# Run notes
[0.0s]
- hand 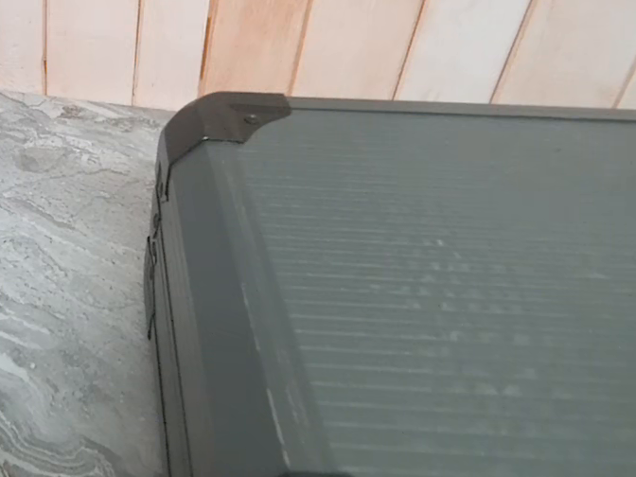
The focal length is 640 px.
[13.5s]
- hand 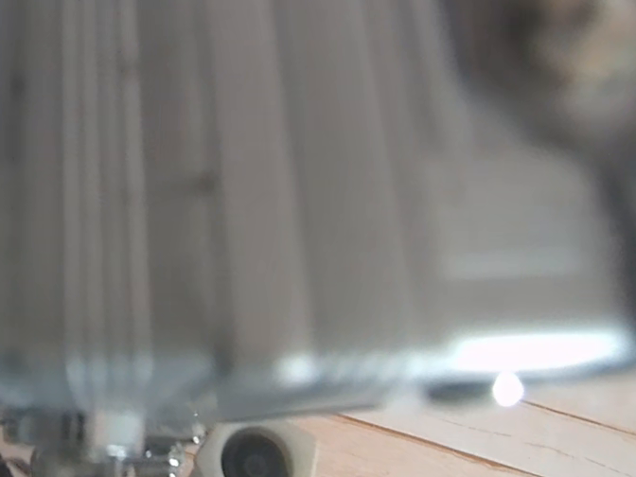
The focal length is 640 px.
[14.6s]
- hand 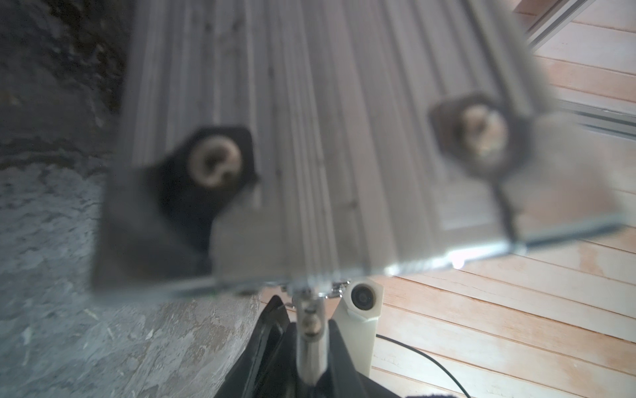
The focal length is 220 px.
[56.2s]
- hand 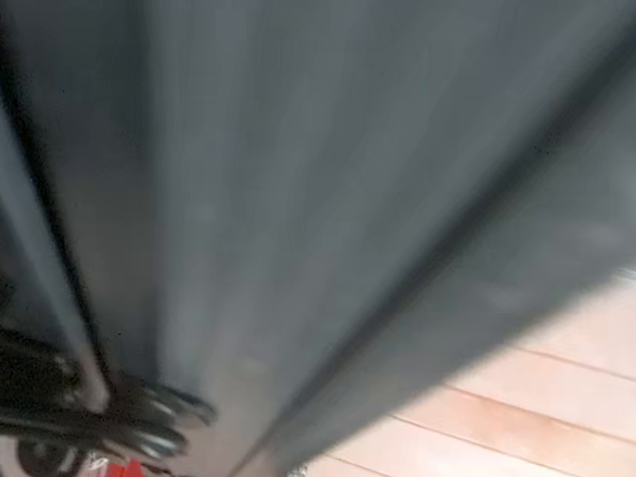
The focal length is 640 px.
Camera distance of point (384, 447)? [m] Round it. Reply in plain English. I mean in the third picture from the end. The estimated depth of point (384, 447) from the camera is 0.60 m.
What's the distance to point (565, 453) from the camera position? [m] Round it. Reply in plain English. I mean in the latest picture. The camera sees point (565, 453) at a depth of 0.93 m.
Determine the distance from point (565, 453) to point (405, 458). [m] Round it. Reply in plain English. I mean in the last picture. The distance of point (565, 453) from point (405, 458) is about 0.18 m.
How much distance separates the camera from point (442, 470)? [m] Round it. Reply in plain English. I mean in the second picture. Seen from the camera, point (442, 470) lies at a depth of 0.61 m.
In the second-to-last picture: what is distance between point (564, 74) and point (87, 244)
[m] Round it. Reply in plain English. The estimated distance from point (87, 244) to point (564, 74) is 0.75 m.
